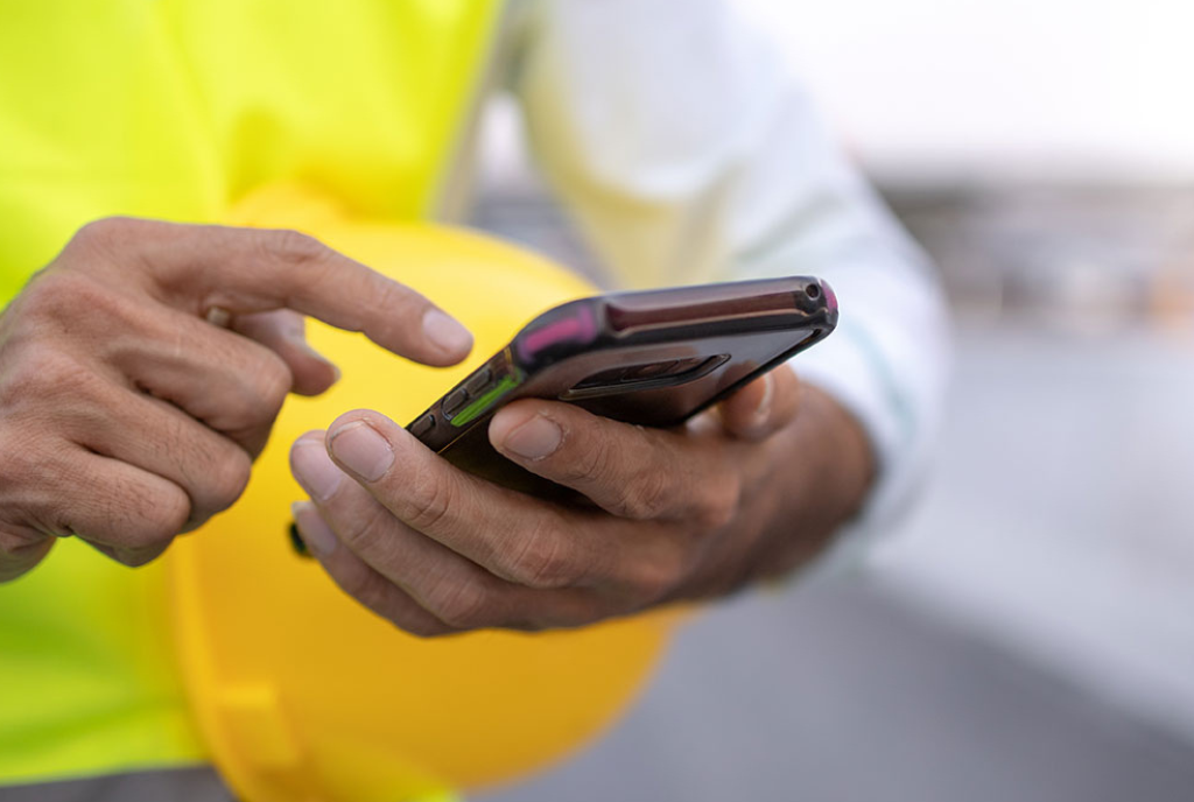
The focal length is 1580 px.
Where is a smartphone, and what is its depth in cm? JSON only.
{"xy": [632, 361], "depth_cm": 38.2}
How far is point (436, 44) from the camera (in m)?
0.56
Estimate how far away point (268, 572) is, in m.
0.50
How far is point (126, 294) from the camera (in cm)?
41.7
